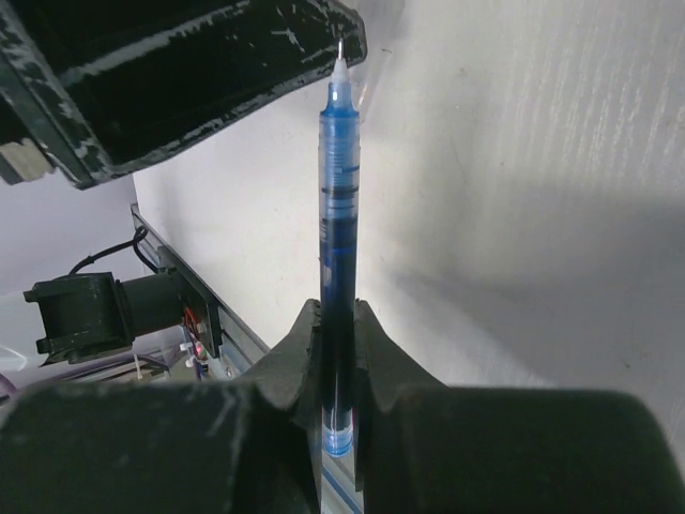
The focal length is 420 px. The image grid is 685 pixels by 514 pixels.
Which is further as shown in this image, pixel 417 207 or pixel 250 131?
pixel 250 131

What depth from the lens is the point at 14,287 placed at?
63.4cm

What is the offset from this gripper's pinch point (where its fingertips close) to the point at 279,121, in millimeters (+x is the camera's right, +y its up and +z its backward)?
(-31, 88, -62)

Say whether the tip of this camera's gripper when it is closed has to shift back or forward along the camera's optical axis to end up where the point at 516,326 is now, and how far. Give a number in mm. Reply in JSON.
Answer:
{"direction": "back", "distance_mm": 28}

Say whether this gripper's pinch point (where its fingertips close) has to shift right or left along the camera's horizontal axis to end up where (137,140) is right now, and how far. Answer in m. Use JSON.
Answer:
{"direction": "left", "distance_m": 0.048}

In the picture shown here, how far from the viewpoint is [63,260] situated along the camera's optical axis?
0.67 m

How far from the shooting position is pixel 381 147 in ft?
0.50

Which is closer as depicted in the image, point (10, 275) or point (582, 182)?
point (582, 182)

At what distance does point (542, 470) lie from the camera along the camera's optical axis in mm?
30

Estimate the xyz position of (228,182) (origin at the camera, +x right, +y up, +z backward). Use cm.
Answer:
(-8.1, 5.4, -29.2)

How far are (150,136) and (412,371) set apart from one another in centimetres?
8.2

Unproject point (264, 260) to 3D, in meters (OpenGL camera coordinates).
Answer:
(-0.051, -0.001, -0.267)

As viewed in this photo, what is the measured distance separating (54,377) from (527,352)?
792 mm

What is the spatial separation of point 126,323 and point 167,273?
0.227ft

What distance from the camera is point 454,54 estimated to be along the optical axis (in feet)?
0.39

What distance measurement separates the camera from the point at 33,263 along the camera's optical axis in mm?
642

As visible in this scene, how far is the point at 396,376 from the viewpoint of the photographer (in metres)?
0.08

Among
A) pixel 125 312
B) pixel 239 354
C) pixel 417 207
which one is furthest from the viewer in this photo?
pixel 125 312

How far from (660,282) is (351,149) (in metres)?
0.07

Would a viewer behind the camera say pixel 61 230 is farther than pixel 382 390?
Yes

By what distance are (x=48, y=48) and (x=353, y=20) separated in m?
0.07

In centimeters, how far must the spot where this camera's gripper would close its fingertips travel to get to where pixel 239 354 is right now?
24.1

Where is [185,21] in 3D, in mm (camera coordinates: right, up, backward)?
(-38, 56, -98)

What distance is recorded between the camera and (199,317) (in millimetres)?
419

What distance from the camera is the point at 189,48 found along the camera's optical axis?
3.95 inches

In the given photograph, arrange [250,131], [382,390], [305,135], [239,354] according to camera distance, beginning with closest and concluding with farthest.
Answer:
[382,390]
[305,135]
[250,131]
[239,354]

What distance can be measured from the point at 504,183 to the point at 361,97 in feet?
0.23
